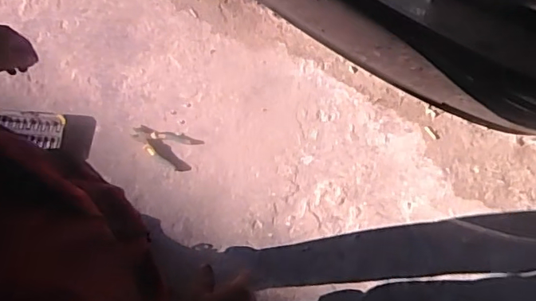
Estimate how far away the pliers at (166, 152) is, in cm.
155.1
